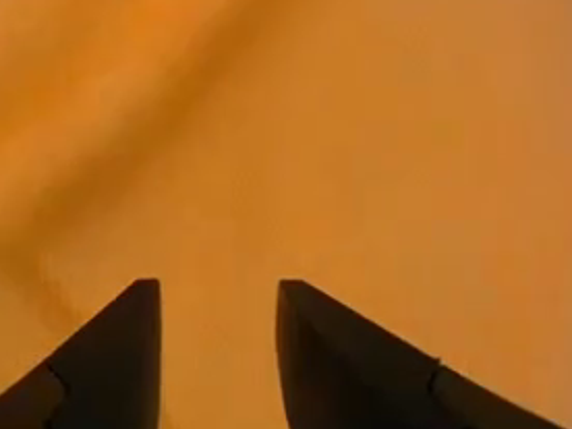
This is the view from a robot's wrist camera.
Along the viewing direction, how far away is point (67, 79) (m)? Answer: ~0.147 m
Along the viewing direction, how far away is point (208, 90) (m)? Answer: ~0.160 m
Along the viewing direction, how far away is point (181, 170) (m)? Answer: ~0.157 m
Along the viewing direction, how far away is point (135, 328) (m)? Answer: ~0.082 m
